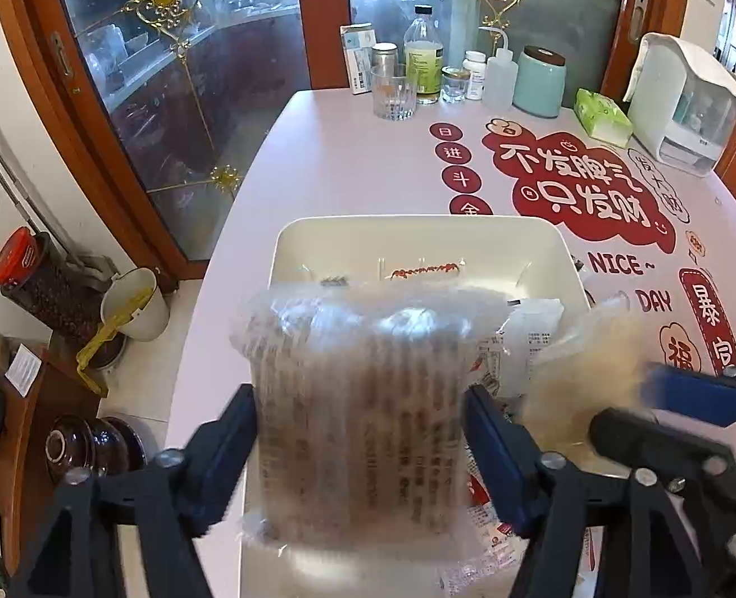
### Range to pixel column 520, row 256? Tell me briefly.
From where the picture was taken, pixel column 520, row 256 is about 31.0 centimeters away.

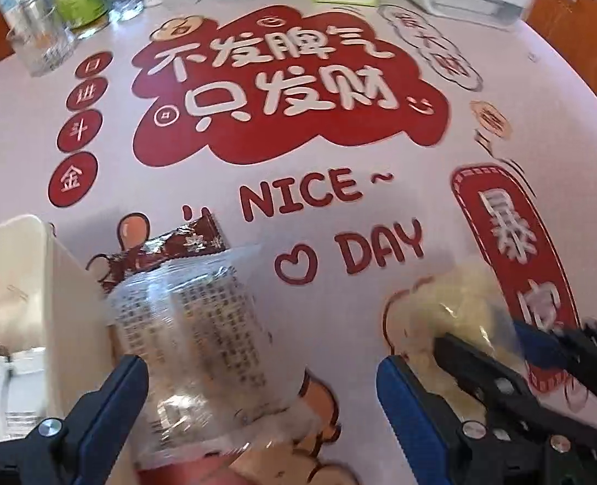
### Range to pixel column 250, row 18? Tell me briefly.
From where the picture was taken, pixel column 250, row 18 is about 38.1 centimeters away.

